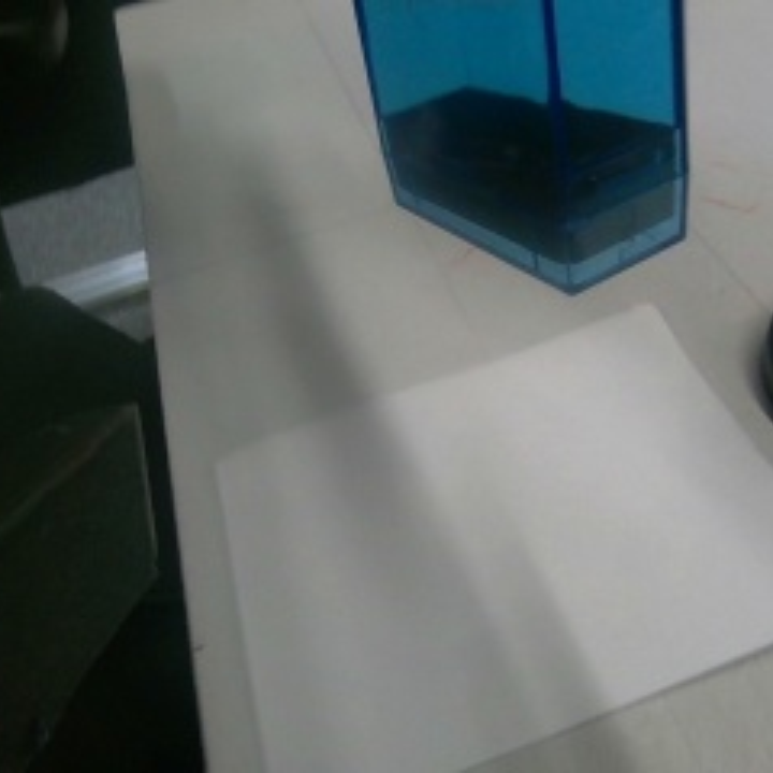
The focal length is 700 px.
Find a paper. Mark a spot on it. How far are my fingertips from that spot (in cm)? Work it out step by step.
Where the fingertips would meet: pixel (482, 426), depth ≈ 11.2 cm
Paper: pixel (526, 539), depth ≈ 19.1 cm
Forward = object depth − fingertip depth = 19.1 − 11.2 = 7.9 cm
Right of the fingertips ≈ 1.8 cm
Down from the fingertips ≈ 3.6 cm
Total distance = √(forward² + right² + down²) = √(7.9² + 1.8² + 3.6²) = 8.9 cm
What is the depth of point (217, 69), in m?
0.363
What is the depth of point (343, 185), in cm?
29.4
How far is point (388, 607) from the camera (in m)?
0.185
